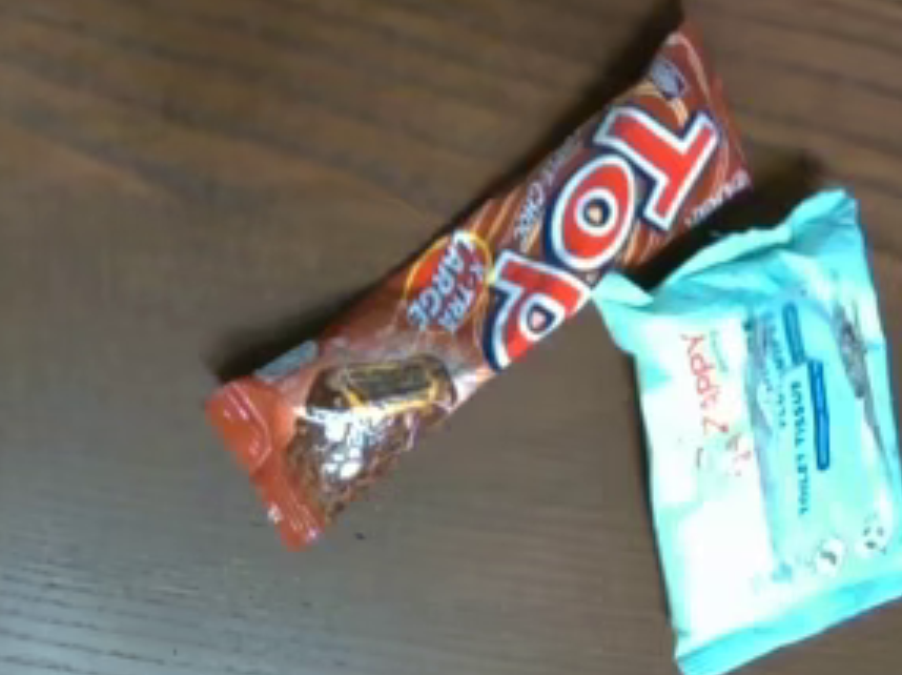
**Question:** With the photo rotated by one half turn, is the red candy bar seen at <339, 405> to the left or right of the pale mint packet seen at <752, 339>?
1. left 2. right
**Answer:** 2

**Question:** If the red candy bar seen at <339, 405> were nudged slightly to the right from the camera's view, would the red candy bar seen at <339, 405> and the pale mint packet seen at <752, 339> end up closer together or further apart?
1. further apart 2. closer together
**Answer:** 2

